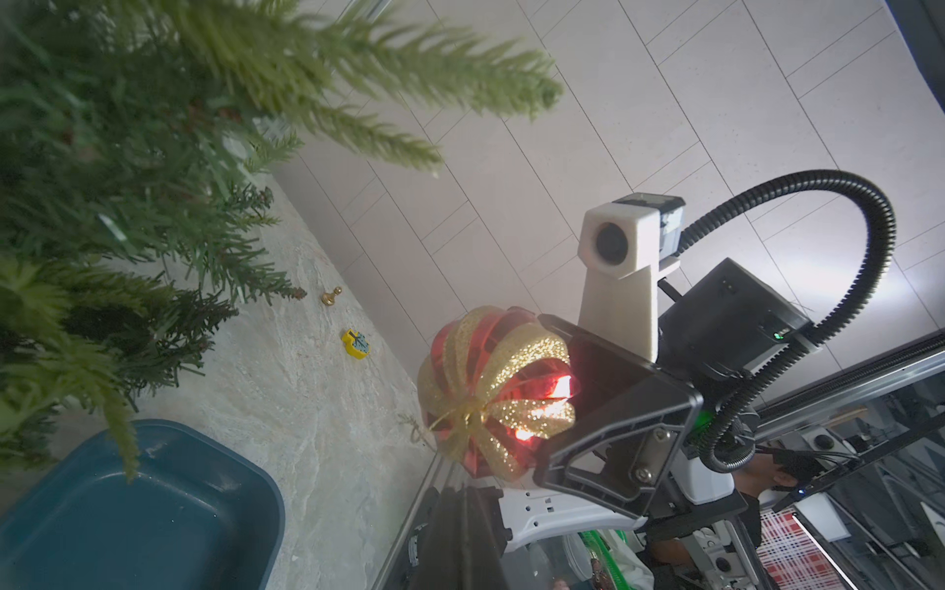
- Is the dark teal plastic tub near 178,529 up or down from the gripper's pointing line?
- The gripper should go down.
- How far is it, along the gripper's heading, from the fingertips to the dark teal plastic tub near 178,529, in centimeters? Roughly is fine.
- 11 centimeters forward.
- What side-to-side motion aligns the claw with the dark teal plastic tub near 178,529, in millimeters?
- It's 247 millimeters to the left.
